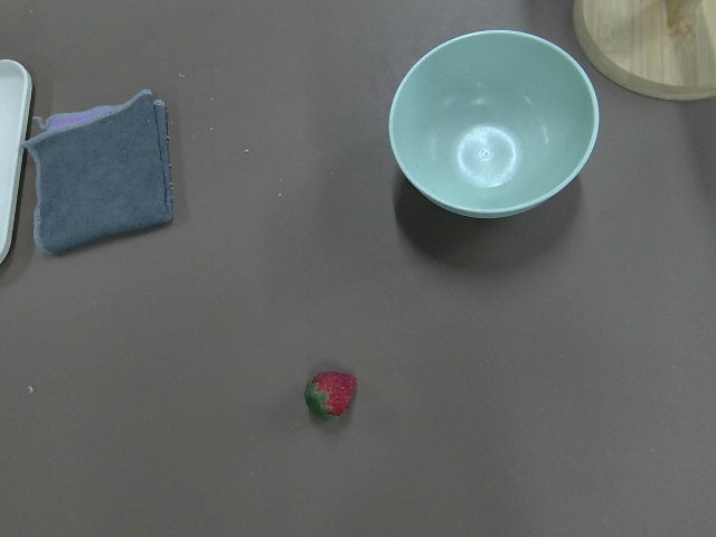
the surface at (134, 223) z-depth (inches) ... 16.8
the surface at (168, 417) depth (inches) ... 15.3
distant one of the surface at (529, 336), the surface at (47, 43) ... surface at (47, 43)
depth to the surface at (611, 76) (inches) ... 15.2
